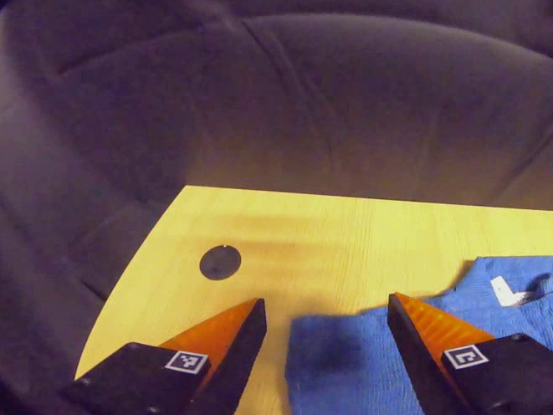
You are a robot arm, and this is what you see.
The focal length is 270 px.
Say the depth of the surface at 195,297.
Roughly 30.8 cm from the viewpoint.
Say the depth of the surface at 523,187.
Roughly 22.4 cm from the viewpoint.
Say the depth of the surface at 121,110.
Roughly 30.3 cm from the viewpoint.
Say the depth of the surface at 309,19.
Roughly 15.6 cm from the viewpoint.
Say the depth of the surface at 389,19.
Roughly 13.5 cm from the viewpoint.
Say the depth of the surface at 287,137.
Roughly 27.5 cm from the viewpoint.
